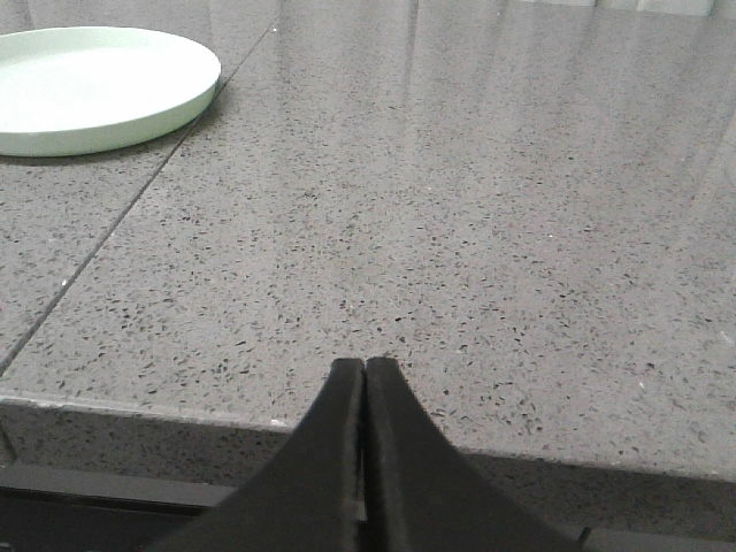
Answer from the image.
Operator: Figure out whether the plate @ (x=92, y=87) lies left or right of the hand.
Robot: left
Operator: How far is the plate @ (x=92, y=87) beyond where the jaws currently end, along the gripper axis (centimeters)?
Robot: 31.1
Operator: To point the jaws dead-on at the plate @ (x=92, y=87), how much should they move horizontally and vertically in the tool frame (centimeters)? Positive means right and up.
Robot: [-18.6, 3.7]
